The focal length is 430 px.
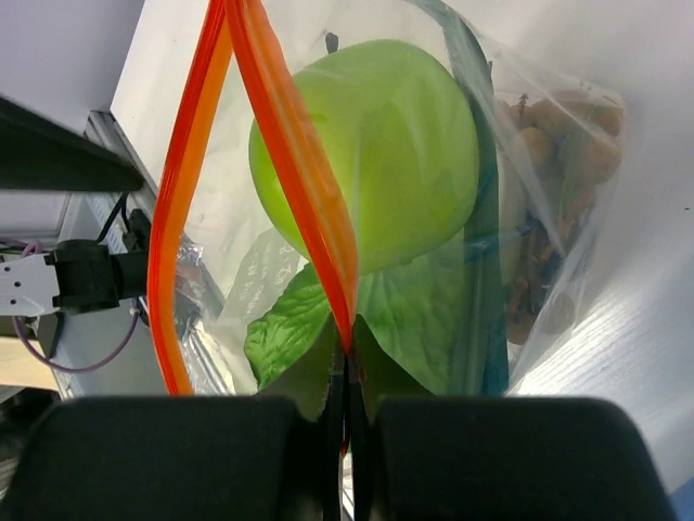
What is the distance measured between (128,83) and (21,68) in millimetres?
139

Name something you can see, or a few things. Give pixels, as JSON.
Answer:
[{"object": "zipper strip", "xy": [291, 163]}]

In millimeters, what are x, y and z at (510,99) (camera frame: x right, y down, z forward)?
(114, -119, 304)

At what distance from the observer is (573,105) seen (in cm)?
28.0

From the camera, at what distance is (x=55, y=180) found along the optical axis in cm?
12.5

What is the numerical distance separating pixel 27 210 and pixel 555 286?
86.4 cm

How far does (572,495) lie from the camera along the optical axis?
3.0 cm

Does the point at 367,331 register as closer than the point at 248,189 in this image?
Yes

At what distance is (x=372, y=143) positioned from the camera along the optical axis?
152mm

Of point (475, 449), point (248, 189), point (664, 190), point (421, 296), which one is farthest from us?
point (248, 189)

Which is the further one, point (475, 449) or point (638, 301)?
point (638, 301)

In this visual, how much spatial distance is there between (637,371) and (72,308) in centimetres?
54.8

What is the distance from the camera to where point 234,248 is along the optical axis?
0.506 m

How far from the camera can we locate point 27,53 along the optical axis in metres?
0.577

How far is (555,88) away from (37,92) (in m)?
0.705

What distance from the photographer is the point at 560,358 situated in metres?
0.301

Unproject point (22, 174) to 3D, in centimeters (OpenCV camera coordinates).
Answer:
(-9.6, -2.6, 12.2)

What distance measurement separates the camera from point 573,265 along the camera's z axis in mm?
290
